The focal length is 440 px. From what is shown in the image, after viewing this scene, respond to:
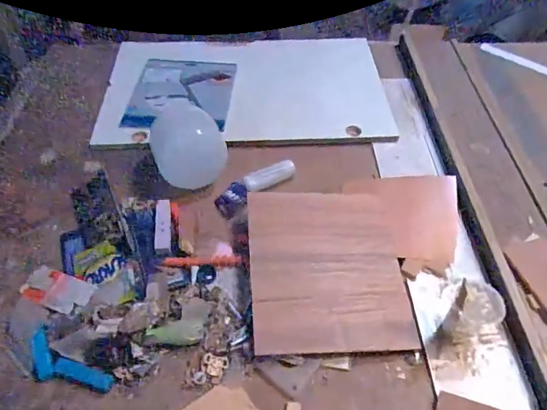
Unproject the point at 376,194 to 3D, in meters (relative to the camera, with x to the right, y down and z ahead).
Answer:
(0.190, -0.020, 0.803)

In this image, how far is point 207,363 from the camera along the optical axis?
64.0 cm

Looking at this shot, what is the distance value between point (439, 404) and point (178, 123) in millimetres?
617

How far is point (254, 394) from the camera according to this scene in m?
0.622

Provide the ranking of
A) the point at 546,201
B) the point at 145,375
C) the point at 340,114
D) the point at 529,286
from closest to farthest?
the point at 145,375, the point at 529,286, the point at 546,201, the point at 340,114

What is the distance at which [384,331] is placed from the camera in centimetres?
66.8

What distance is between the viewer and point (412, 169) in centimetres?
90.8

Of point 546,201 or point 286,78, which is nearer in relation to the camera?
point 546,201

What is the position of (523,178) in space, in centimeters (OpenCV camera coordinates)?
(50.0, -5.4, 87.4)

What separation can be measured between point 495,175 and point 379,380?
0.480 meters

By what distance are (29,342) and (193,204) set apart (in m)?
0.343

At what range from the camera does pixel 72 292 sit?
69.4 centimetres

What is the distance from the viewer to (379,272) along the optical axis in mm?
725

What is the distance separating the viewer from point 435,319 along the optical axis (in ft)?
2.296

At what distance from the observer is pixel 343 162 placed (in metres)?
0.920

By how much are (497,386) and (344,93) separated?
681 millimetres

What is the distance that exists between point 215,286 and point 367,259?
0.839 ft

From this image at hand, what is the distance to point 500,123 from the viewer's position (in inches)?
39.26

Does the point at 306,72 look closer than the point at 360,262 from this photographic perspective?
No

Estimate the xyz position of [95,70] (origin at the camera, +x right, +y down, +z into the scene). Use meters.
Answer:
(-0.410, -0.310, 1.007)

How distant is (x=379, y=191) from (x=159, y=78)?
592 mm

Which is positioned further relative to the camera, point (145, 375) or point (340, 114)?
point (340, 114)

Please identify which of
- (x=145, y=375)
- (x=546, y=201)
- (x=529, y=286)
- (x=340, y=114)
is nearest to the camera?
(x=145, y=375)
